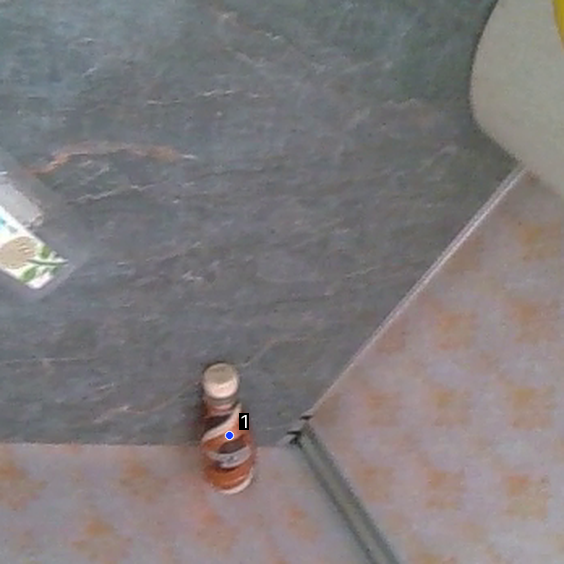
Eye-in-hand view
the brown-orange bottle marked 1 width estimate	4.9 centimeters
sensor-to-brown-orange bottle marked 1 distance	64.5 centimeters
